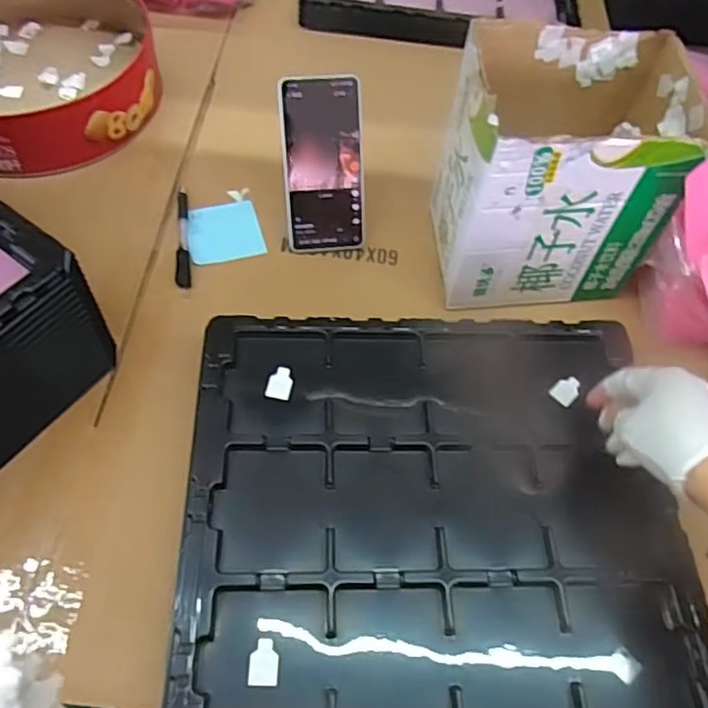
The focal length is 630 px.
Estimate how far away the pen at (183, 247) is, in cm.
64.9
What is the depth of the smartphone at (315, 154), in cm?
62.4
